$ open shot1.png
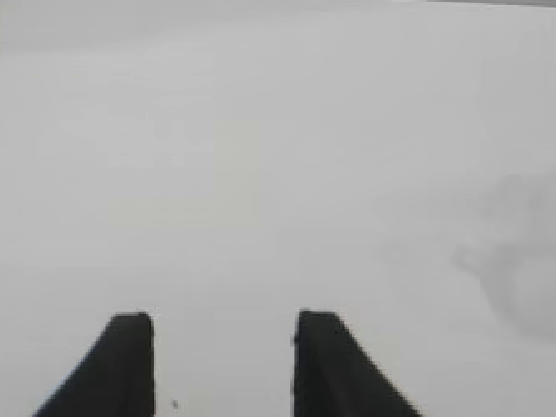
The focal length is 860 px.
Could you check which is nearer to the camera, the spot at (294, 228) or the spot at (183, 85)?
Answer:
spot at (294, 228)
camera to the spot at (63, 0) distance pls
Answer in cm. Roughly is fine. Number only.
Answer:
67
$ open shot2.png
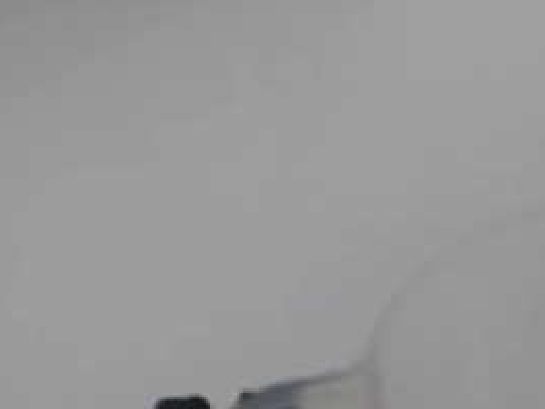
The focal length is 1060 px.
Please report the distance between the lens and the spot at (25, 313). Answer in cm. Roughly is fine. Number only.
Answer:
52
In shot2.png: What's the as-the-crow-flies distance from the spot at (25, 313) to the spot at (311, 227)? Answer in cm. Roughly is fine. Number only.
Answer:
15
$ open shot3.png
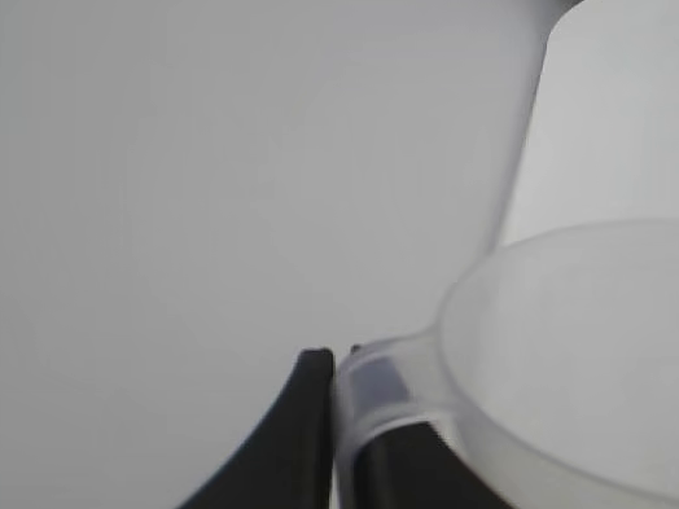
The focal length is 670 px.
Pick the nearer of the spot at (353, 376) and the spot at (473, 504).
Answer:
spot at (473, 504)
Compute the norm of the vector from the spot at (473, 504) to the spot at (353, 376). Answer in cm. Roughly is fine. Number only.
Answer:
4
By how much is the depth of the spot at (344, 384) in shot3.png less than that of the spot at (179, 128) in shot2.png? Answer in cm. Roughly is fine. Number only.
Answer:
45
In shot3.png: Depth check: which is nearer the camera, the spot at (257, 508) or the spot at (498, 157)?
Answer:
spot at (257, 508)
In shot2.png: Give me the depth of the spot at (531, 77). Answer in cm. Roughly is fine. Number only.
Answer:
51
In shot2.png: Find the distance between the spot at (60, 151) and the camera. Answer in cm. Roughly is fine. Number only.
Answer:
58
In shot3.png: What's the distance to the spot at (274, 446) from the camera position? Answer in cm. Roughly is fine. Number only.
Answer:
9
